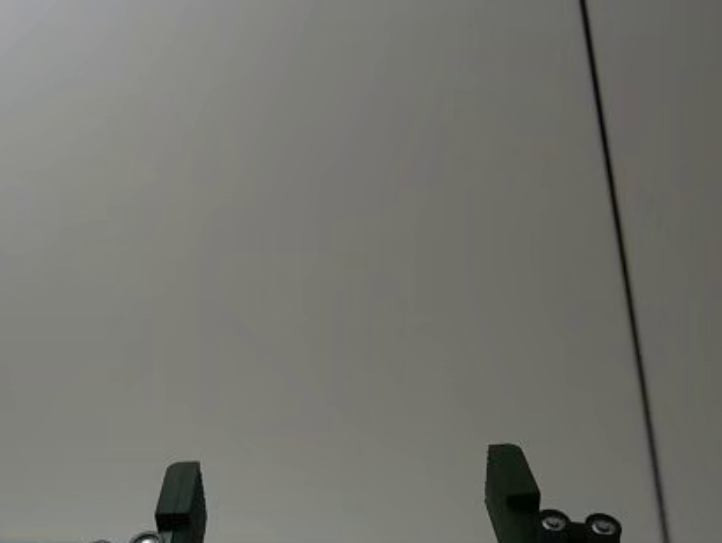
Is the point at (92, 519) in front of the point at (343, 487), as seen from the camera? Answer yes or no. no
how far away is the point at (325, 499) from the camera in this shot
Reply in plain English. From where the picture was taken, the point at (325, 499) is about 625 mm away.
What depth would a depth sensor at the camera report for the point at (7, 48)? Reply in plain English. The distance between the lens and the point at (7, 48) is 590 mm.
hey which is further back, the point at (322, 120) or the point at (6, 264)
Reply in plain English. Of the point at (322, 120) and the point at (6, 264), the one with the larger depth is the point at (6, 264).
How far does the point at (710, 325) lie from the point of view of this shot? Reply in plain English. The range from the camera to the point at (710, 325) is 465 mm.
